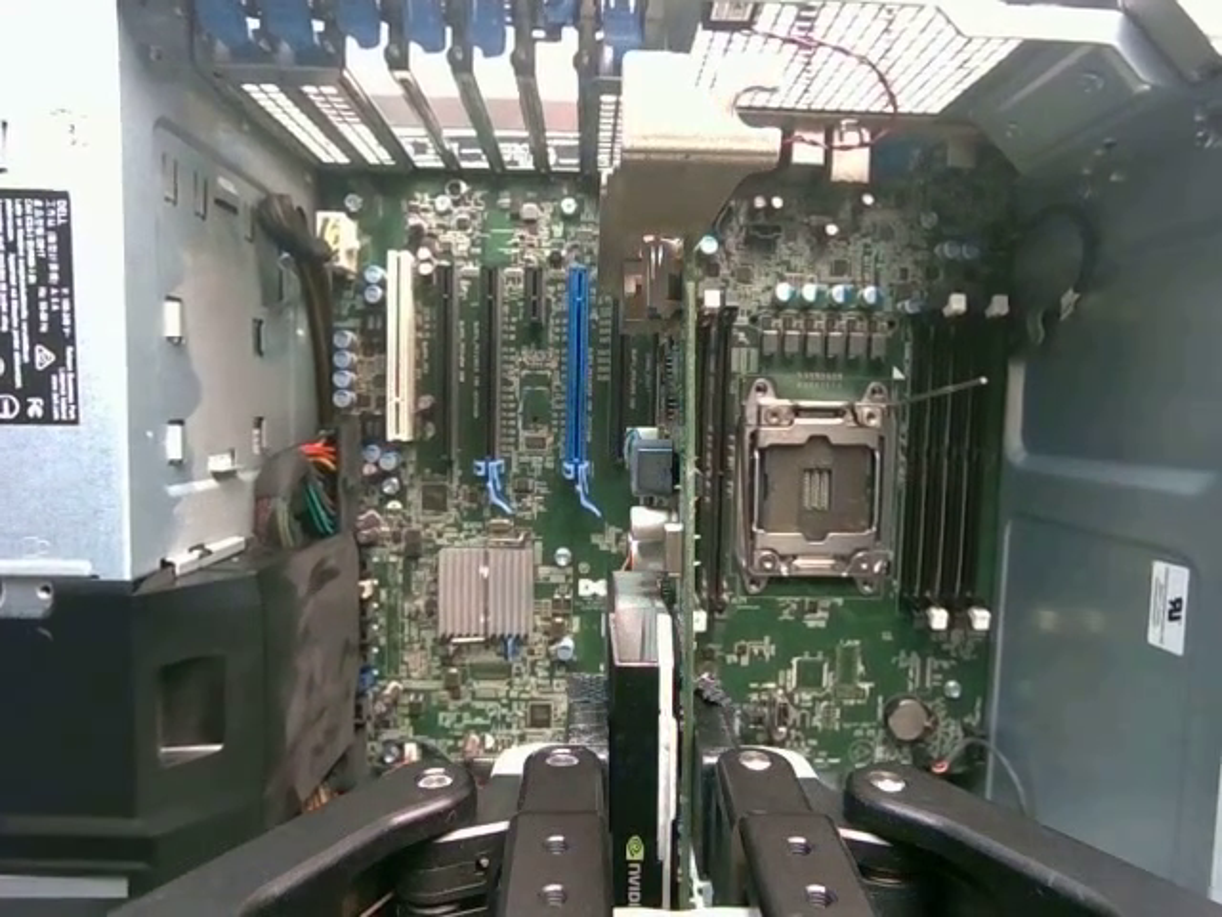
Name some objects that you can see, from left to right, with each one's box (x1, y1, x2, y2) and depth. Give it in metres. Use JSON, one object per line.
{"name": "green motherboard", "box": [327, 147, 1008, 776], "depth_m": 0.359}
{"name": "silver heatsink", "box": [437, 544, 535, 638], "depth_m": 0.358}

